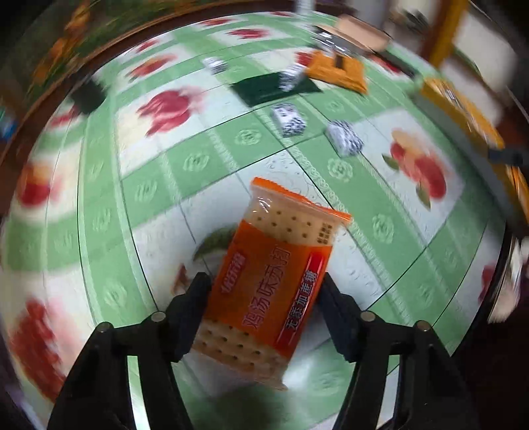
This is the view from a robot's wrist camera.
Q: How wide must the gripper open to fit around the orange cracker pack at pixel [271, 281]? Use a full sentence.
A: For the orange cracker pack at pixel [271, 281], the width is 5 cm.
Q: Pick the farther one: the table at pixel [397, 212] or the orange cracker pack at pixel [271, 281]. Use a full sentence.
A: Checking the table at pixel [397, 212] against the orange cracker pack at pixel [271, 281], the farther from the camera turns out to be the table.
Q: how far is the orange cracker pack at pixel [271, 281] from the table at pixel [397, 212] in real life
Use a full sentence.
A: A straight line from the table at pixel [397, 212] to the orange cracker pack at pixel [271, 281] would be 12 cm long.
